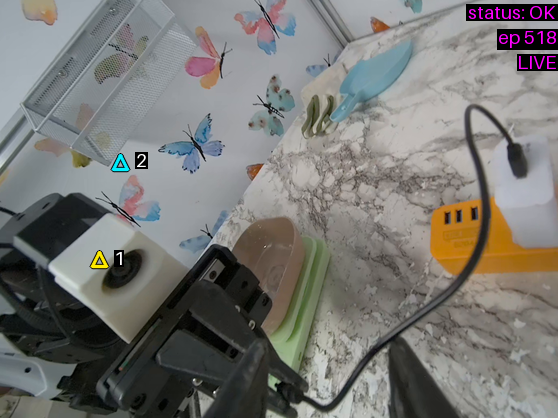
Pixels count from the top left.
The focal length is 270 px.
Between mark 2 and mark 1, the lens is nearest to mark 1.
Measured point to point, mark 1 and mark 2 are 61.9 cm apart.
